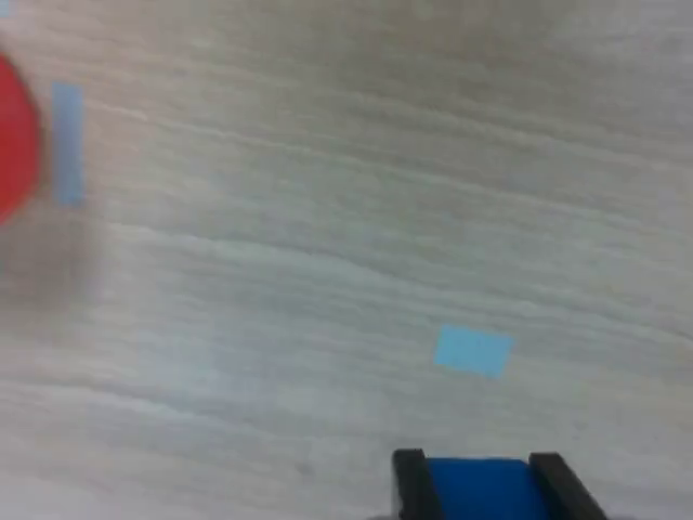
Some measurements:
### Along the optical axis, what's the offset from the spot at (x=533, y=46) to the spot at (x=356, y=493)? [meters] Answer in a sentence.
The extra depth of the spot at (x=356, y=493) over the spot at (x=533, y=46) is 0.091 meters.

### Which of the spot at (x=211, y=197) and the spot at (x=259, y=381) is at the greater distance from the camera? Answer in a sentence.
Between the spot at (x=211, y=197) and the spot at (x=259, y=381), the object deeper in the scene is the spot at (x=259, y=381).

### I'm checking: the spot at (x=375, y=310) further than 0.1 meters from the camera?
Yes.

### Can you tell how far the spot at (x=36, y=232) is from the camera? [meters] Tell me briefly.
The depth of the spot at (x=36, y=232) is 0.250 meters.

### I'd like the distance from the camera to the spot at (x=171, y=106). [meters] Answer in a sentence.
The distance from the camera to the spot at (x=171, y=106) is 0.224 meters.

### What's the straight distance from the spot at (x=533, y=46) over to the spot at (x=259, y=381)? [meters] Answer in a sentence.
Between the spot at (x=533, y=46) and the spot at (x=259, y=381), the distance is 0.164 meters.

### how far is the spot at (x=171, y=106) from the spot at (x=375, y=310) in real life
[meters] Answer in a sentence.
From the spot at (x=375, y=310) to the spot at (x=171, y=106) it is 0.104 meters.

